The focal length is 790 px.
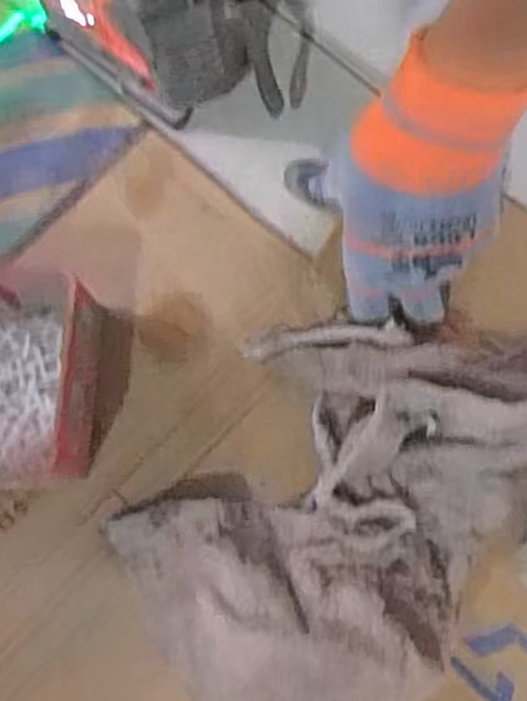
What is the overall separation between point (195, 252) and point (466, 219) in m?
0.149

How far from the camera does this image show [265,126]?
1.504 feet

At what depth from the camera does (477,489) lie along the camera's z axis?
0.369 m

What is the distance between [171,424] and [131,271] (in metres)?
0.085

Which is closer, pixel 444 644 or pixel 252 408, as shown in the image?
pixel 444 644

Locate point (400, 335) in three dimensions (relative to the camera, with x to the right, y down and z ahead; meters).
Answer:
(0.069, -0.008, 0.392)

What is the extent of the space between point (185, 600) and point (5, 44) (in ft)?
1.066

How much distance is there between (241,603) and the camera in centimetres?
36.9

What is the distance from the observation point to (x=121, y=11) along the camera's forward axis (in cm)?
36.8

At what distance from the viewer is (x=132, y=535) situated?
395 mm

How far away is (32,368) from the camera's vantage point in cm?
41.6

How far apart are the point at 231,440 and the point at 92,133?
191 millimetres

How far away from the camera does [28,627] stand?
39.4 cm

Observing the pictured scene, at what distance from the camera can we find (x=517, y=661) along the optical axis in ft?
1.291

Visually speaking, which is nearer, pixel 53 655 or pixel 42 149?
pixel 53 655

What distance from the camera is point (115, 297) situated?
42.5 centimetres

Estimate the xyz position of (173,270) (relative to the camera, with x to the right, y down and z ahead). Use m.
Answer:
(-0.049, -0.045, 0.429)

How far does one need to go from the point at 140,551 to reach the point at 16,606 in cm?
6.2

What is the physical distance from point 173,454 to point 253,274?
0.336 feet

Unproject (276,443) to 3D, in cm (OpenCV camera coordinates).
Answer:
(0.8, 4.6, 41.4)

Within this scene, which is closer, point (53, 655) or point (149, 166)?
point (53, 655)
